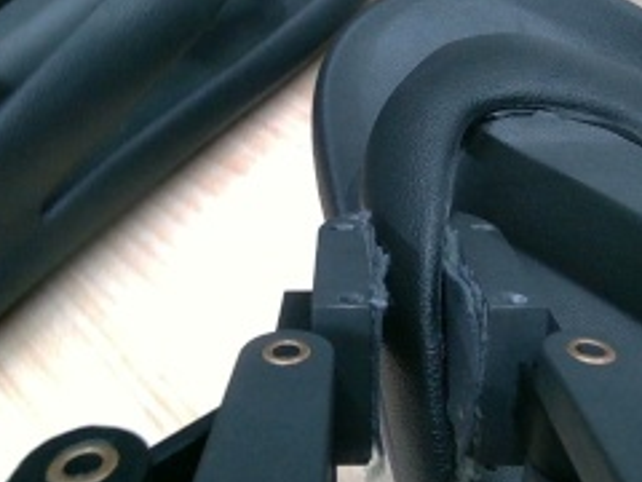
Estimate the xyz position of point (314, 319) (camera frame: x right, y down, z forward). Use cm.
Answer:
(-0.1, 1.0, 7.7)

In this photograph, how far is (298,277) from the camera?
172mm

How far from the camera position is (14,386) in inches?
7.17

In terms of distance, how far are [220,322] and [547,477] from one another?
119 mm

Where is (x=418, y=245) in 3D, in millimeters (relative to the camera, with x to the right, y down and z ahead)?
(16, 1, 94)

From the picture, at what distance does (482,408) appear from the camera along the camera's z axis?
7.6 centimetres

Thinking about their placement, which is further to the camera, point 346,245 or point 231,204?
point 231,204

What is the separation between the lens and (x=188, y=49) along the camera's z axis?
7.31 inches

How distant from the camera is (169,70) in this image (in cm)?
18.0

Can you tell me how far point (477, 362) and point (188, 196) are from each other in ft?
0.461

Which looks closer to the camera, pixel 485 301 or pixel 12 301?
pixel 485 301

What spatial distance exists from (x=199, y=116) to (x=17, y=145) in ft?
0.171

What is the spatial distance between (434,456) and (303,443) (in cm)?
3.6

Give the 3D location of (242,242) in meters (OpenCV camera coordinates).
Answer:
(-0.024, 0.000, 0.183)

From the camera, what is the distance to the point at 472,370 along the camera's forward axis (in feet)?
0.255

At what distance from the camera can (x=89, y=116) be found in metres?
0.168

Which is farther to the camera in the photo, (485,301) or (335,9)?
(335,9)

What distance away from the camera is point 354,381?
0.078 metres

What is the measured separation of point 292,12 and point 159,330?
112 mm

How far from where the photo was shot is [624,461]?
0.170 feet

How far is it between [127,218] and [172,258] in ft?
0.084
